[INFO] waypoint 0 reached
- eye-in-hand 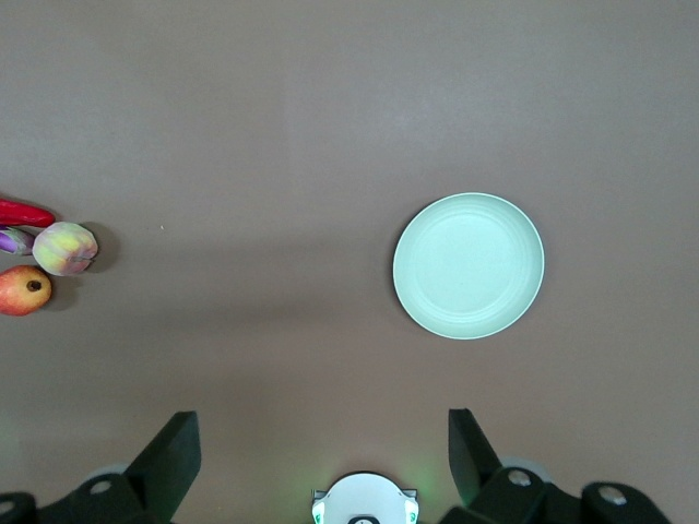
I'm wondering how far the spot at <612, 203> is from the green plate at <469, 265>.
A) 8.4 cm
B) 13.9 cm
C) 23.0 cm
C) 23.0 cm
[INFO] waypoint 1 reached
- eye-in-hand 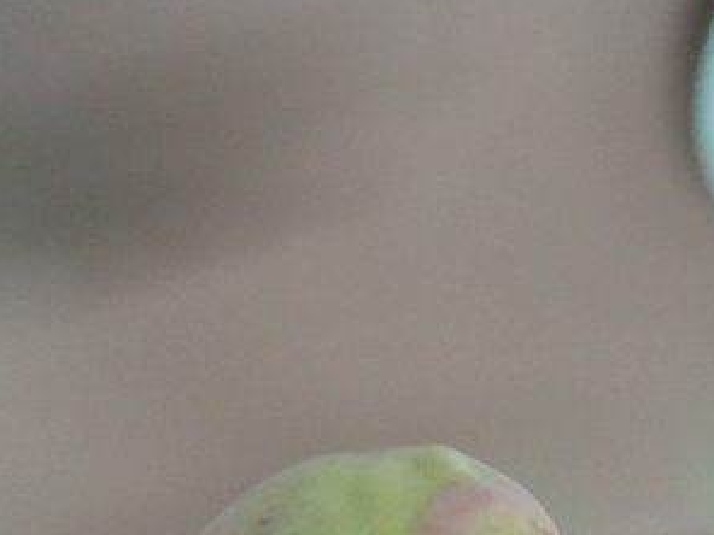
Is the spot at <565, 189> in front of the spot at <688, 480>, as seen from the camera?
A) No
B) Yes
B) Yes
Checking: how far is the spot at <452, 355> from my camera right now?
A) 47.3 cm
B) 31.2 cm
A) 47.3 cm
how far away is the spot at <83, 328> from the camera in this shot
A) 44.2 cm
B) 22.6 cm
A) 44.2 cm
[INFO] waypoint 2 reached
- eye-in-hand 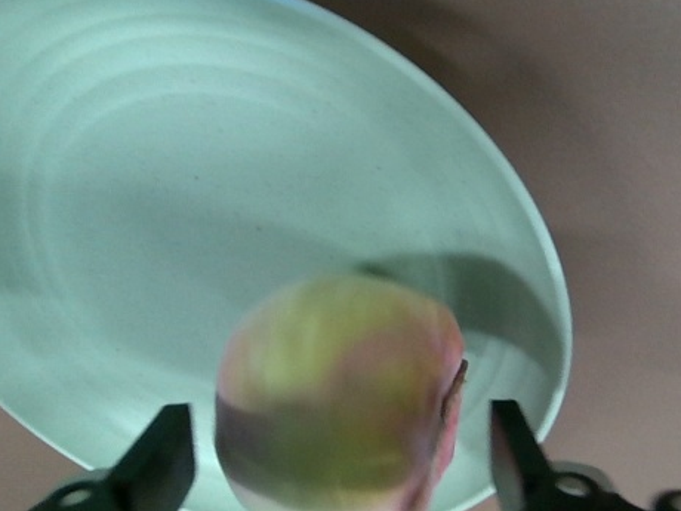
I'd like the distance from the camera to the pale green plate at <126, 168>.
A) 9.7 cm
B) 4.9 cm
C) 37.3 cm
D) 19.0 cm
D) 19.0 cm
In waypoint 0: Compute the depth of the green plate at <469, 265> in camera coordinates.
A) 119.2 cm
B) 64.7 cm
B) 64.7 cm
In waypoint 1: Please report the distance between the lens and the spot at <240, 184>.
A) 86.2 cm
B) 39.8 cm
B) 39.8 cm
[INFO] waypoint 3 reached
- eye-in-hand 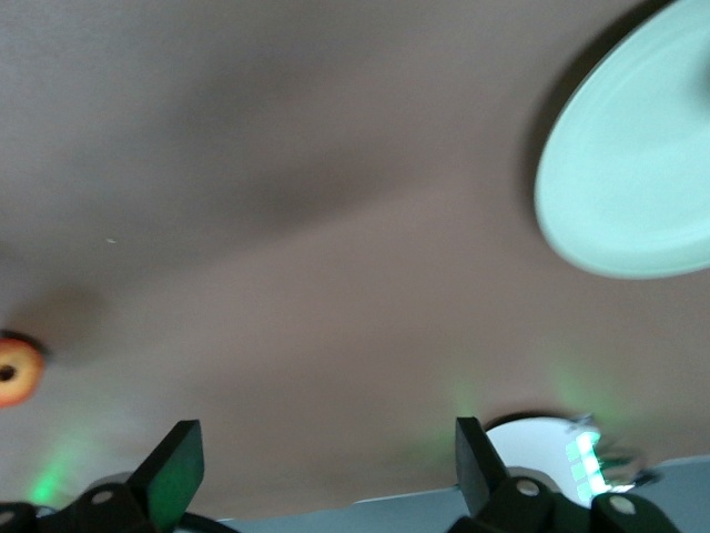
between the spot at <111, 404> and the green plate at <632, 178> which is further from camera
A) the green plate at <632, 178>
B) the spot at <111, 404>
B) the spot at <111, 404>
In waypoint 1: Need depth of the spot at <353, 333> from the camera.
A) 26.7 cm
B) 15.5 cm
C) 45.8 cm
C) 45.8 cm
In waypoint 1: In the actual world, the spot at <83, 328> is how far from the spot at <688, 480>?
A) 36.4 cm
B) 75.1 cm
A) 36.4 cm
